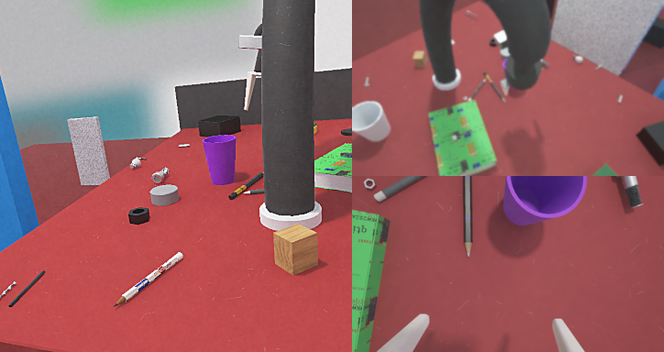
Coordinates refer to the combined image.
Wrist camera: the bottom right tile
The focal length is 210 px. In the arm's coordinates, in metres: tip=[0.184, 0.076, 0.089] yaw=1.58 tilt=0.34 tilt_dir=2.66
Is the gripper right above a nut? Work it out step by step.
Nut: at (367, 182)
Going straight down, the gripper lands at: (482, 293)
Offset right in the picture ≈ -0.127 m
Offset up in the picture ≈ 0.118 m
Picture right, in the arm's axes = (cos(yaw), sin(yaw)) = (cos(1.58), sin(1.58)) = (-0.009, 1.000)
Picture up, in the arm's axes = (-sin(yaw), cos(yaw)) = (-1.000, -0.009)
Move = offset right · picture right + offset up · picture up = -0.127 · (-0.009, 1.000) + 0.118 · (-1.000, -0.009) = (-0.117, -0.128) m
New position = tip + move = (0.184, 0.076) + (-0.117, -0.128) = (0.067, -0.052) m
Distance to move = √((-0.117)² + (-0.128)²) = 0.173 m
Lined up (within 0.02 m)? 0.173 ≥ 0.02, so no
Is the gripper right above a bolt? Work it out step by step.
Bolt: at (632, 190)
Going straight down, the gripper lands at: (482, 293)
Offset right in the picture ≈ 0.179 m
Offset up in the picture ≈ 0.132 m
Picture right, in the arm's axes = (cos(yaw), sin(yaw)) = (cos(1.58), sin(1.58)) = (-0.009, 1.000)
Picture up, in the arm's axes = (-sin(yaw), cos(yaw)) = (-1.000, -0.009)
Move = offset right · picture right + offset up · picture up = 0.179 · (-0.009, 1.000) + 0.132 · (-1.000, -0.009) = (-0.134, 0.178) m
New position = tip + move = (0.184, 0.076) + (-0.134, 0.178) = (0.050, 0.254) m
Distance to move = √((-0.134)² + 0.178²) = 0.223 m
Lined up (within 0.02 m)? 0.223 ≥ 0.02, so no
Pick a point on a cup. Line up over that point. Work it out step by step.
Cup: at (541, 197)
Going straight down, the gripper lands at: (482, 293)
Offset right in the picture ≈ 0.064 m
Offset up in the picture ≈ 0.115 m
Picture right, in the arm's axes = (cos(yaw), sin(yaw)) = (cos(1.58), sin(1.58)) = (-0.009, 1.000)
Picture up, in the arm's axes = (-sin(yaw), cos(yaw)) = (-1.000, -0.009)
Move = offset right · picture right + offset up · picture up = 0.064 · (-0.009, 1.000) + 0.115 · (-1.000, -0.009) = (-0.116, 0.063) m
New position = tip + move = (0.184, 0.076) + (-0.116, 0.063) = (0.068, 0.139) m
Distance to move = √((-0.116)² + 0.063²) = 0.132 m
Lined up already (within 0.02 m)? 0.132 ≥ 0.02, so no
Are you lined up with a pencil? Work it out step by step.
Pencil: at (467, 212)
Going straight down, the gripper lands at: (482, 293)
Offset right in the picture ≈ -0.020 m
Offset up in the picture ≈ 0.092 m
Picture right, in the arm's axes = (cos(yaw), sin(yaw)) = (cos(1.58), sin(1.58)) = (-0.009, 1.000)
Picture up, in the arm's axes = (-sin(yaw), cos(yaw)) = (-1.000, -0.009)
Move = offset right · picture right + offset up · picture up = -0.020 · (-0.009, 1.000) + 0.092 · (-1.000, -0.009) = (-0.092, -0.021) m
New position = tip + move = (0.184, 0.076) + (-0.092, -0.021) = (0.092, 0.055) m
Distance to move = √((-0.092)² + (-0.021)²) = 0.094 m
Lined up (within 0.02 m)? 0.094 ≥ 0.02, so no
